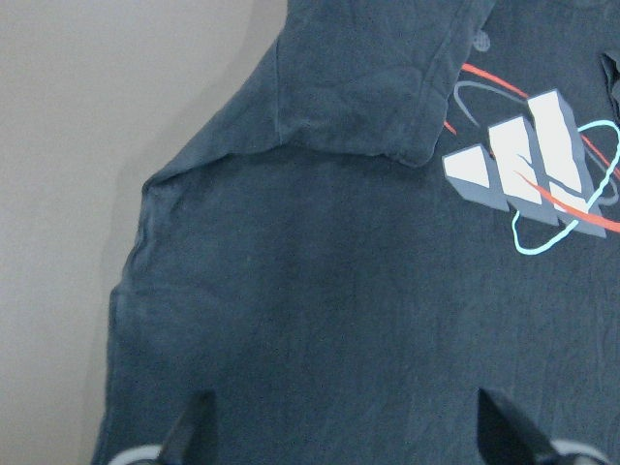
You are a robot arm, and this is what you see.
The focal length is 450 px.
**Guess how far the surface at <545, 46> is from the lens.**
0.387 m

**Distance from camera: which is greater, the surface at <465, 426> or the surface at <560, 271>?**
The surface at <560, 271>

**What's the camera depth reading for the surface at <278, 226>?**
0.273 m

